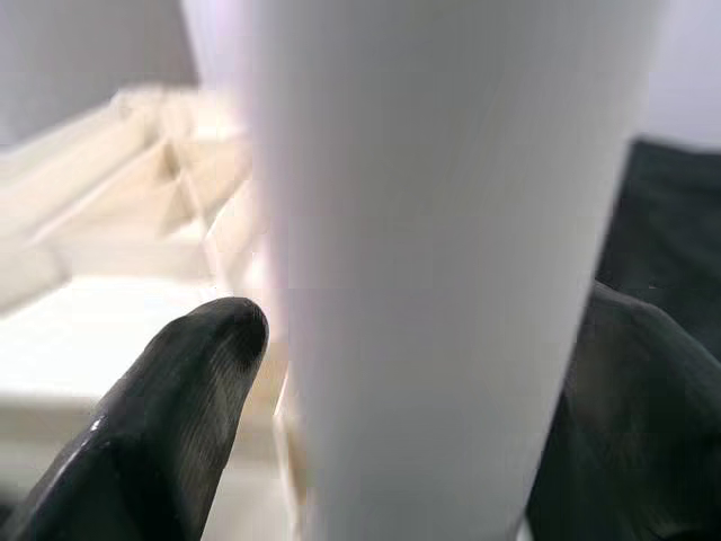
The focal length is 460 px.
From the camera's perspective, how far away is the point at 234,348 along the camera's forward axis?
0.258 ft

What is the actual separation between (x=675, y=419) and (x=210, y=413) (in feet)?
0.213

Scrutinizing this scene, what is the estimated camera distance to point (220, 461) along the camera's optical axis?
0.253 ft

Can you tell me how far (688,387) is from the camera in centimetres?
6.1

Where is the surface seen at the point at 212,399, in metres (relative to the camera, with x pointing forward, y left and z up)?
(0.069, 0.022, -0.020)

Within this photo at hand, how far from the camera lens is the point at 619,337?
0.070 meters

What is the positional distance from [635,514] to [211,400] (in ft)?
0.210

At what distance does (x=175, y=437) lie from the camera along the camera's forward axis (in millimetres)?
61

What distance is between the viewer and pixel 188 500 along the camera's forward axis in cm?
6.3

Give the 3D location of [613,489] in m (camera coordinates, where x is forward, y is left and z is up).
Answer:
(0.067, -0.038, -0.033)

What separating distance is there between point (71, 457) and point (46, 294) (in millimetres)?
273

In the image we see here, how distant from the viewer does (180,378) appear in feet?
0.213

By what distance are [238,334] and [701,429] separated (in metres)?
0.070

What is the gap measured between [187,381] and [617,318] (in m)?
0.067

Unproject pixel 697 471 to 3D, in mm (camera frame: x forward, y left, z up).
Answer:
(57, -43, -26)

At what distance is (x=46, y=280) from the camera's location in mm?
285

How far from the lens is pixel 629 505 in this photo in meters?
0.064

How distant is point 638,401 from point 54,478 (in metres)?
0.077
